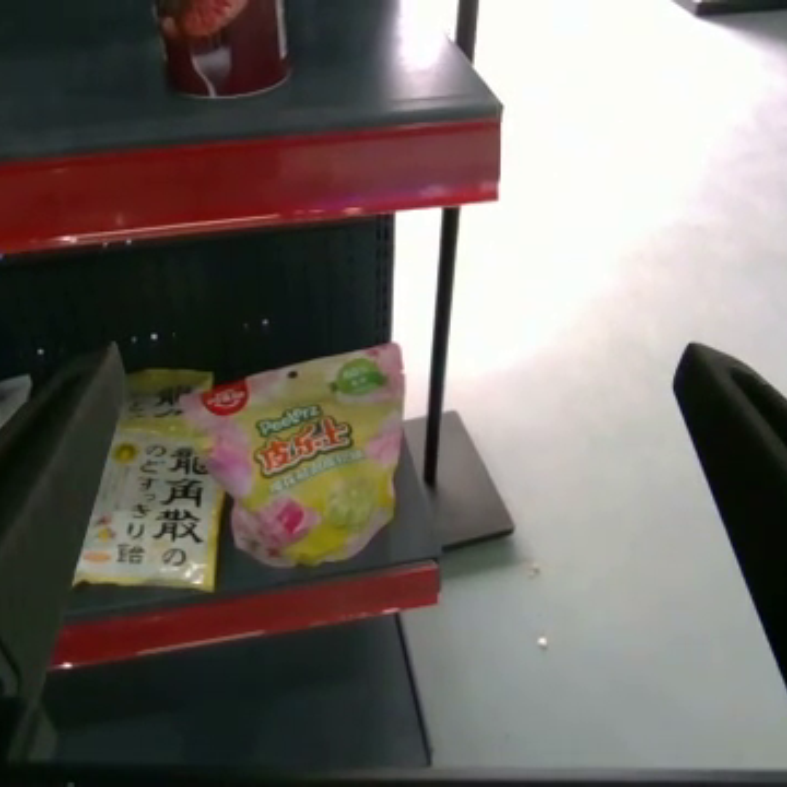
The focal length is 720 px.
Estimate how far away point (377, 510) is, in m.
0.666
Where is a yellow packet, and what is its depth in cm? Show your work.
Location: (302, 425)
Endpoints: (224, 486), (402, 441)
Size in the image = sqrt((402 - 224)**2 + (486 - 441)**2) = 184 px
Actual size ~ 15.5 cm
Distance from the camera = focal length * actual size / size in the image = 720 * 15.5 / 184 = 60.7 cm
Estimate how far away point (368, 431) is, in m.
0.601
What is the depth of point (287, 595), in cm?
65.9
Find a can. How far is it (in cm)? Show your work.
Location: (224, 33)
Endpoints: (162, 49), (287, 49)
Size in the image = 287 - 162 = 125 px
Actual size ~ 6.3 cm
Distance from the camera = focal length * actual size / size in the image = 720 * 6.3 / 125 = 36.3 cm
